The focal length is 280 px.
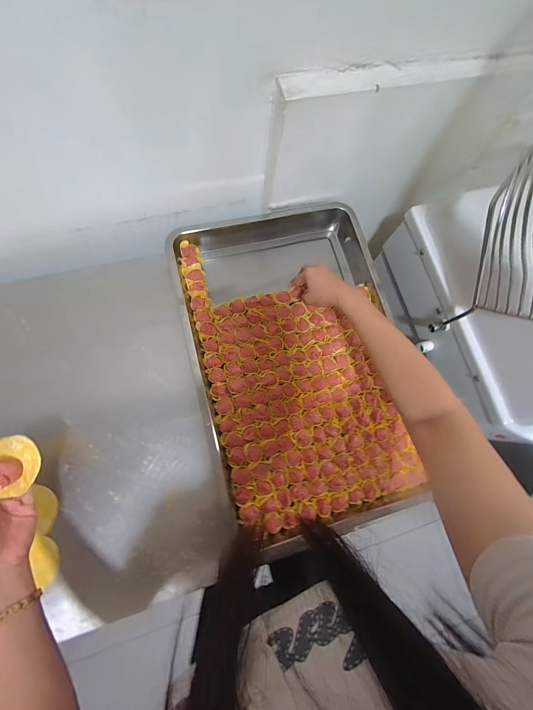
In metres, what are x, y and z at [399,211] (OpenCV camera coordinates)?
(0.320, -0.346, 0.664)

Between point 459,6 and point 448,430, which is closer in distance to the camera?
point 448,430

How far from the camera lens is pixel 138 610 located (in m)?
0.431

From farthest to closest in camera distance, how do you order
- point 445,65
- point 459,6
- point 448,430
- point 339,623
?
point 445,65 > point 459,6 > point 448,430 > point 339,623

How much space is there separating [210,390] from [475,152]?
2.359 feet

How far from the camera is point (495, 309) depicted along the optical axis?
0.424m

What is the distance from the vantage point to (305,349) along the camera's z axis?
0.523 meters

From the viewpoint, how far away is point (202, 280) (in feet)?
1.726

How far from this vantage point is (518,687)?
144mm

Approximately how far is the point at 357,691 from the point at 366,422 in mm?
361

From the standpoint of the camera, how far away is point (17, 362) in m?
0.515

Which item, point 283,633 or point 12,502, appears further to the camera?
point 12,502

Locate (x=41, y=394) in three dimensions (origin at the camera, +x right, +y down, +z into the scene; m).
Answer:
(-0.411, 0.072, 0.504)

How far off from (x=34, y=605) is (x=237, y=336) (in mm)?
445

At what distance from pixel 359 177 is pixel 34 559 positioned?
0.883 m

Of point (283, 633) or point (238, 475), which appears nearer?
point (283, 633)

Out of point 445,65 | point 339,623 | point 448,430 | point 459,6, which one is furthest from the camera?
point 445,65

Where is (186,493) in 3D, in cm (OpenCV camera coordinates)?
(-13.9, 24.3, 48.2)

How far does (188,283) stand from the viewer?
1.741 ft

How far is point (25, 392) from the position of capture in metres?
0.501

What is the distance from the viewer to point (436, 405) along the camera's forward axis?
31.4cm

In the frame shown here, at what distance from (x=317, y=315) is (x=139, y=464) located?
1.380 feet

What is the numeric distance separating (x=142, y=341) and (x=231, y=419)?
0.229 meters
